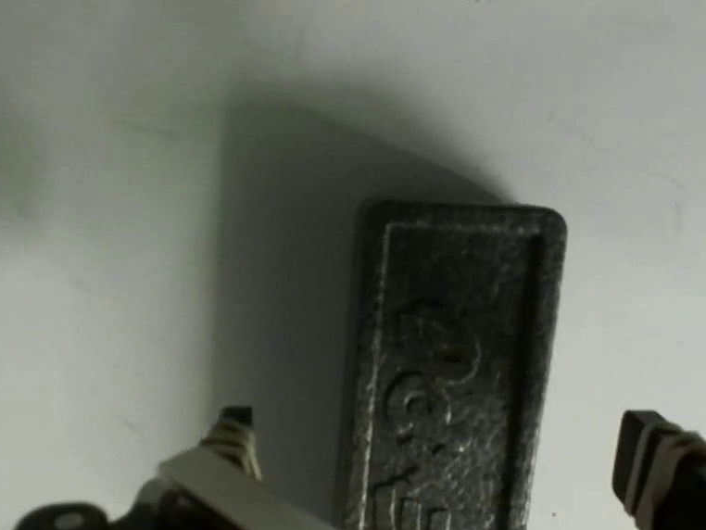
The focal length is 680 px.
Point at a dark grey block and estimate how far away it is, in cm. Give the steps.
Position in the image: (460, 262)
Endpoints: (348, 380), (542, 397)
Size in the image = √((542 - 348)² + (397 - 380)²) = 195 px
True size ≈ 5.0 cm
Depth = focal length × true size / size in the image = 680 × 5.0 / 195 = 17.4 cm
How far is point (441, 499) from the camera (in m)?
0.189
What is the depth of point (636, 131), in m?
0.192
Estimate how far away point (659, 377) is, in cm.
21.1
